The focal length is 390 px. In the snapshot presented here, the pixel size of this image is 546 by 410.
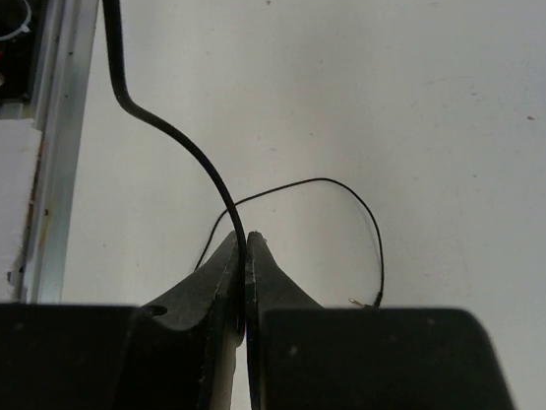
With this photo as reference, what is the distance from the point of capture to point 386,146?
1.353ft

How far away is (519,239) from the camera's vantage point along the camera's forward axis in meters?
0.39

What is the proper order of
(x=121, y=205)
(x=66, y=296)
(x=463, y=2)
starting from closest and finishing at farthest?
(x=66, y=296)
(x=121, y=205)
(x=463, y=2)

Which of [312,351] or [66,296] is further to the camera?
[66,296]

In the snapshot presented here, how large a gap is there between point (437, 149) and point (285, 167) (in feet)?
0.54

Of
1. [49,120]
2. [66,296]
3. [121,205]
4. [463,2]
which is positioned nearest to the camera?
[66,296]

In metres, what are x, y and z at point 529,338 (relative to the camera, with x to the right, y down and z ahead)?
(0.235, 0.122, 0.357)

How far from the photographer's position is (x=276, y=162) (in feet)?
1.31

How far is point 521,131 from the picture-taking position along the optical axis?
0.42 m

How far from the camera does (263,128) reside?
412 millimetres

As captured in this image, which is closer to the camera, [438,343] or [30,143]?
[438,343]

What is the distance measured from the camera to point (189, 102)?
0.42 m

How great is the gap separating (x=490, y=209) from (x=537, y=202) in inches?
2.04

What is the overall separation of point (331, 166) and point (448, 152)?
0.13m

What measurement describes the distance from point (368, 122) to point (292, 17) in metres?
0.17

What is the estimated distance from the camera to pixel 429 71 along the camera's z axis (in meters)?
0.45

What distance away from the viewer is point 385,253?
37.5cm

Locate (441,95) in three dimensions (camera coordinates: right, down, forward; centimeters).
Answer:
(19.0, -12.4, 43.6)

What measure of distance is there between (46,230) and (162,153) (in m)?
0.14

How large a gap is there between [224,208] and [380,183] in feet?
0.53

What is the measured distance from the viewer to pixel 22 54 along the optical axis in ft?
1.39

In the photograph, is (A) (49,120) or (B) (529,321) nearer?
(B) (529,321)

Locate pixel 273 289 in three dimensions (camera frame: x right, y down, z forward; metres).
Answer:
(0.000, 0.020, 0.091)
